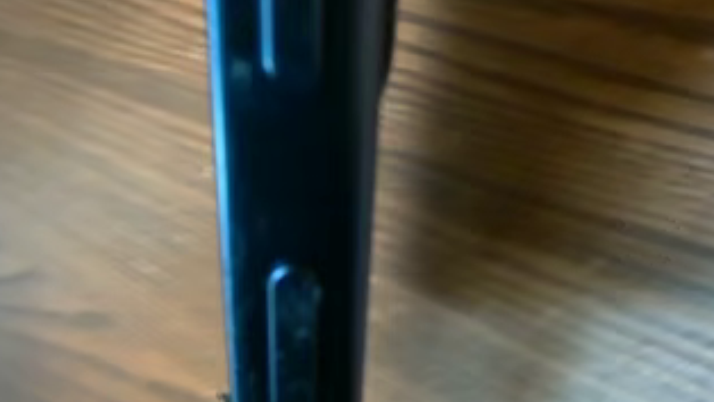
Tell me the distance from the viewpoint to the spot at (474, 153).
A) 5.6 inches
B) 8.0 inches
A
How far from the camera would you say the spot at (80, 144) is?
A) 9.0 inches
B) 17.9 inches
A
Taking depth into account, what's the distance between the spot at (133, 280) and the spot at (524, 310)?
A) 2.7 inches
B) 5.3 inches
B
camera to the spot at (89, 1) longer than camera to the spot at (524, 310)?
A) Yes
B) No
A
How far would I have to move to get from the spot at (474, 153) to the spot at (640, 71) in a straight line?
A) 0.6 inches
B) 1.4 inches
B
is the spot at (133, 280) behind the spot at (640, 71) depth-wise
A) Yes
B) No
A
Find the distance between the spot at (369, 371) and the camera.
A) 7.0 inches
B) 4.1 inches
C) 11.8 inches
A
